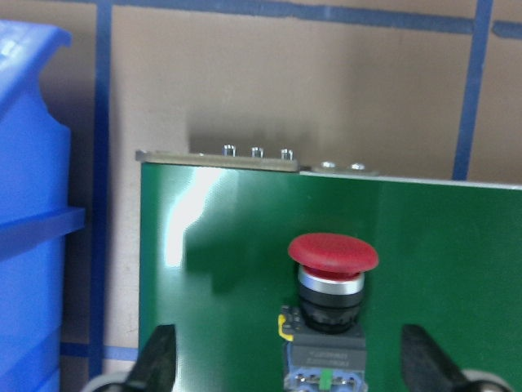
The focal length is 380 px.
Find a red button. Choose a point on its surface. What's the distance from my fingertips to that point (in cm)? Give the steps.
Where the fingertips would meet: at (292, 333), depth ≈ 16.0 cm
Red button: at (330, 256), depth ≈ 17.5 cm
Ahead = object depth − fingertip depth = 17.5 − 16.0 = 1.5 cm
Right of the fingertips ≈ 1.9 cm
Down from the fingertips ≈ -3.0 cm
Distance = √(ahead² + right² + down²) = √(1.5² + 1.9² + (-3.0)²) = 3.9 cm
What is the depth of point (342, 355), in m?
0.176
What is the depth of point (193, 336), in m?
0.198
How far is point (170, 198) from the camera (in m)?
0.188
